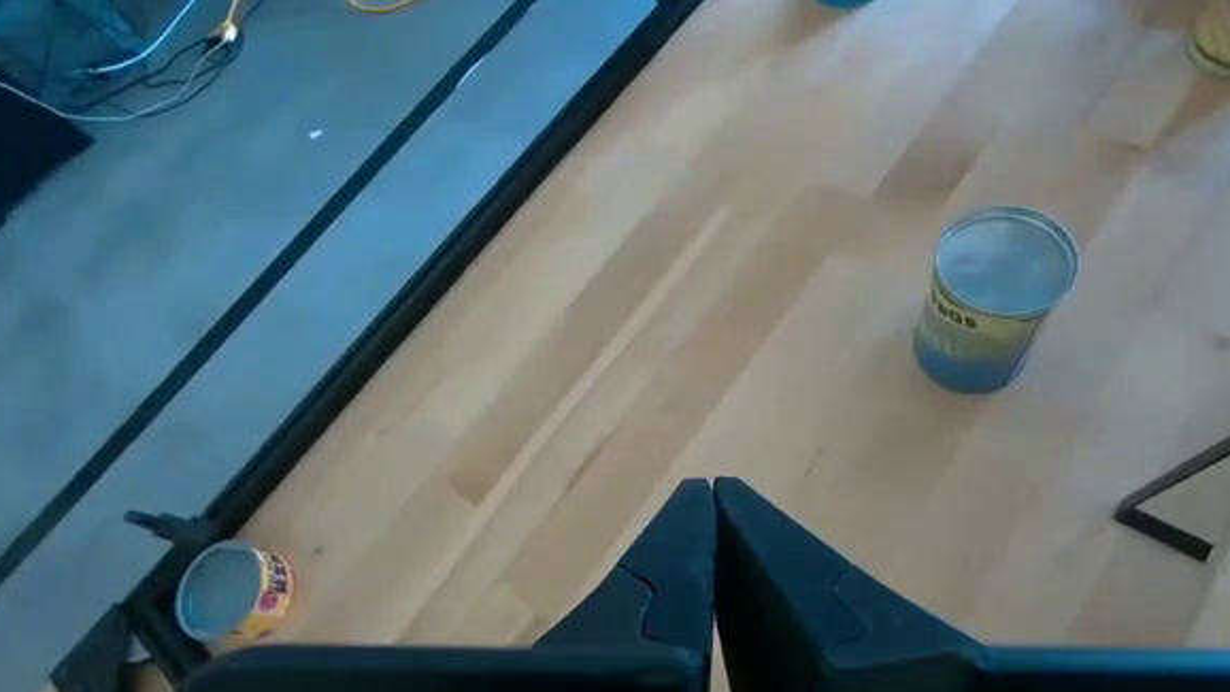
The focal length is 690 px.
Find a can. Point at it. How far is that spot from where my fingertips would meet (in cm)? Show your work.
Where the fingertips would meet: at (703, 511), depth: about 11.0 cm
Can: at (1005, 265), depth: about 35.8 cm
Forward = object depth - fingertip depth = 35.8 - 11.0 = 24.8 cm
Right of the fingertips: about 18.1 cm
Down from the fingertips: about -8.5 cm
Total distance = sqrt(forward^2 + right^2 + down^2) = sqrt(24.8^2 + 18.1^2 + (-8.5)^2) = 31.9 cm
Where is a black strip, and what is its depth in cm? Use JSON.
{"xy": [220, 331], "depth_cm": 179.3}
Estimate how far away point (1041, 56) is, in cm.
51.7
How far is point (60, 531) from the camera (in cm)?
164.5
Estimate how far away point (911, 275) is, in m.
0.469
